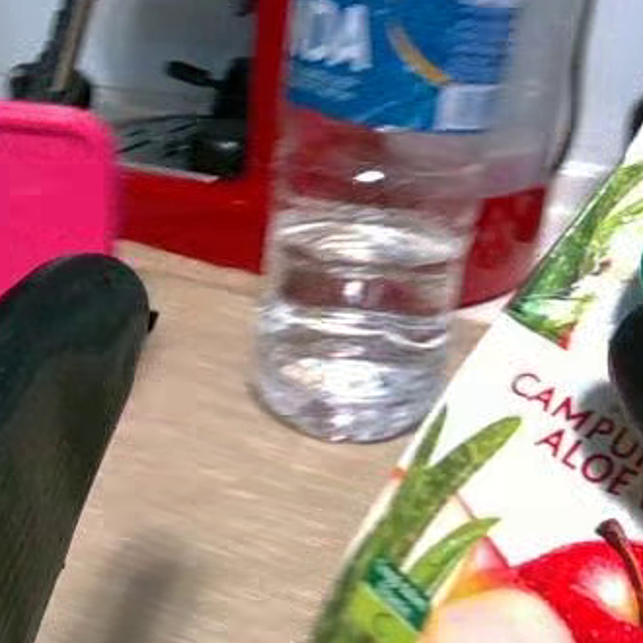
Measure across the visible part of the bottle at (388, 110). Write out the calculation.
Actual span ~ 5.6 cm
Endpoints: (288, 100), (489, 121)
Span in pixels = sqrt((489 - 288)**2 + (121 - 100)**2) = 202 px
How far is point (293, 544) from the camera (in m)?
0.19
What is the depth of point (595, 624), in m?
0.10
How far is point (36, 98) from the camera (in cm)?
41.5
